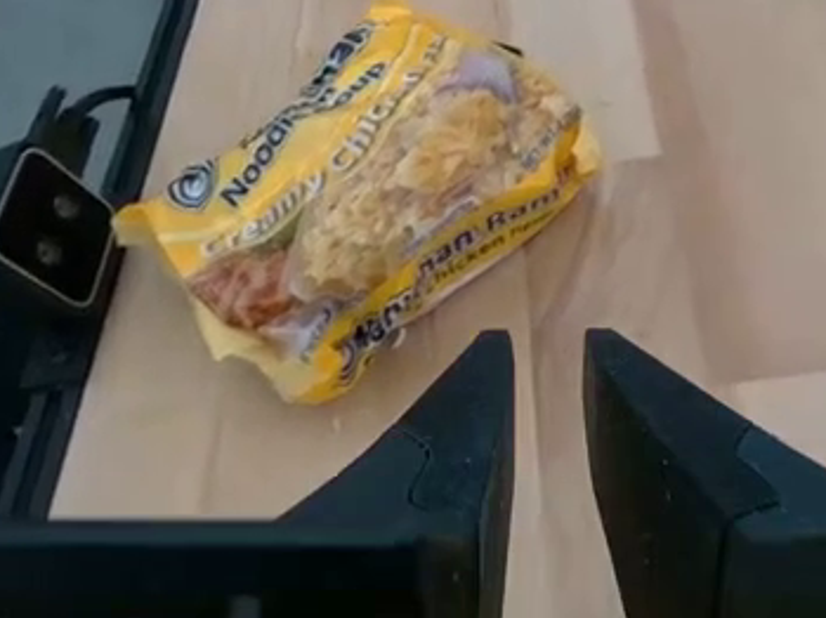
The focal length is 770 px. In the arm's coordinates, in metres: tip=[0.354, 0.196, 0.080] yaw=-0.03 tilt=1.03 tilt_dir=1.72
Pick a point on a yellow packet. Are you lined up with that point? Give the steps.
Yellow packet: at (359, 199)
Where the gripper would land, going straight down: (636, 535)
Offset right in the image ≈ -0.060 m
Offset up in the image ≈ 0.082 m
Image right, in the arm's axes = (cos(yaw), sin(yaw)) = (cos(-0.03), sin(-0.03)) = (1.000, -0.030)
Image up, in the arm's axes = (-sin(yaw), cos(yaw)) = (0.030, 1.000)
Move = offset right × image right + offset up × image up = -0.060 × (1.000, -0.030) + 0.082 × (0.030, 1.000) = (-0.058, 0.084) m
Goal = tip + move = (0.354, 0.196) + (-0.058, 0.084) = (0.296, 0.280) m
Length of the move = √((-0.058)² + 0.084²) = 0.102 m
Lined up (within 0.02 m)? 0.102 ≥ 0.02, so no
